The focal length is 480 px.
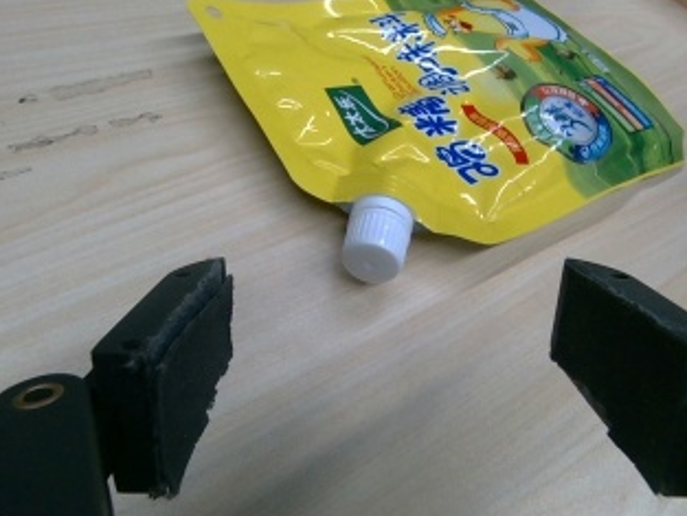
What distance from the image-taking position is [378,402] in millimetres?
139

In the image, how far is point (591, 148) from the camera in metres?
0.196

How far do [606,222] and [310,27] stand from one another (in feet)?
0.521

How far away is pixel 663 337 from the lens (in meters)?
0.071

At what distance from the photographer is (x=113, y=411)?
66 mm

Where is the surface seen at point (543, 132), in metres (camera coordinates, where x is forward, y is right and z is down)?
(0.193, 0.082, -0.051)

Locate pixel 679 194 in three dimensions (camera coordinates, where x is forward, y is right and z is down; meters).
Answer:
(0.221, 0.159, -0.030)

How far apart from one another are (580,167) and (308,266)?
119 millimetres

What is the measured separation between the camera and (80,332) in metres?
0.136

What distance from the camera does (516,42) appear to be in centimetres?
22.1

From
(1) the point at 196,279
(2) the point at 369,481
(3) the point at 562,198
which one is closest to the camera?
(1) the point at 196,279

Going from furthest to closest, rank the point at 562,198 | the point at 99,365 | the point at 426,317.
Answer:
the point at 562,198 > the point at 426,317 > the point at 99,365

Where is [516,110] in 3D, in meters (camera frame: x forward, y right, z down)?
(0.198, 0.073, -0.062)

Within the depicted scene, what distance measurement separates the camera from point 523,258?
0.181 m

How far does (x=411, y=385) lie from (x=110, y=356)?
9.9 cm

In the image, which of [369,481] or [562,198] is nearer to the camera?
[369,481]

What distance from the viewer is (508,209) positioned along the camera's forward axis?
17.6 cm

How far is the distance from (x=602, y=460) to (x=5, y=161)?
217mm

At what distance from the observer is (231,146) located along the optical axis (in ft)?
0.610

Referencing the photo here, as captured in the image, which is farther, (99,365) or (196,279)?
(196,279)

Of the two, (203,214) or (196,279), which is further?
(203,214)

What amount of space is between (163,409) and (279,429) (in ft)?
0.225
